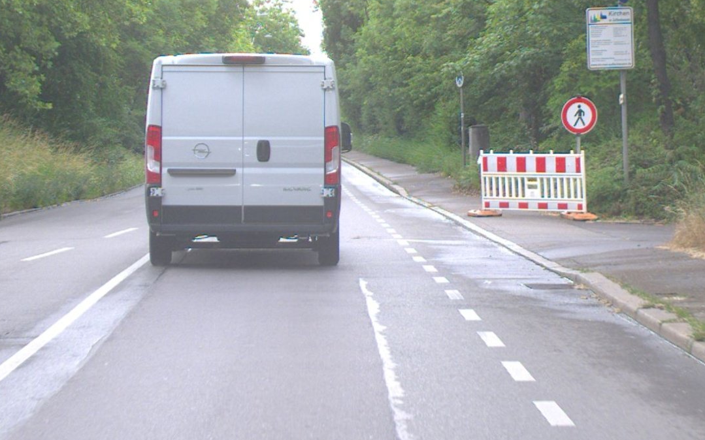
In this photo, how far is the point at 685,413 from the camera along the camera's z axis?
11.7 m

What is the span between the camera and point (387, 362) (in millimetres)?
13919

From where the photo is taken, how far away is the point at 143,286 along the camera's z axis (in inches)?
805

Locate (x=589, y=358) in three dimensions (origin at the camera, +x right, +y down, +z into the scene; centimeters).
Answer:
(153, 89, 1446)

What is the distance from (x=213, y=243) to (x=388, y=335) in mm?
7653

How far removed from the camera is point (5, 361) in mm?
14241

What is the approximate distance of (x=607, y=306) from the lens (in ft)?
60.1

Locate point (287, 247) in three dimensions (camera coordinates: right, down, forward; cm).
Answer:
(-67, 28, 2332)

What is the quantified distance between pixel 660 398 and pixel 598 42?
3259 centimetres

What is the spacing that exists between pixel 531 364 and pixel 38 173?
1255 inches

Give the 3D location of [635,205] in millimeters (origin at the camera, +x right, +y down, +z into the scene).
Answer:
(4524, -223, 35794)

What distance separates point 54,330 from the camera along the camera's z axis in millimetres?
16167

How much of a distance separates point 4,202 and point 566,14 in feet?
39.7

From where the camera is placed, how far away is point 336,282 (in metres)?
20.5

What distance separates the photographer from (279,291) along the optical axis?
1971 centimetres

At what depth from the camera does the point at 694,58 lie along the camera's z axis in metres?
44.1
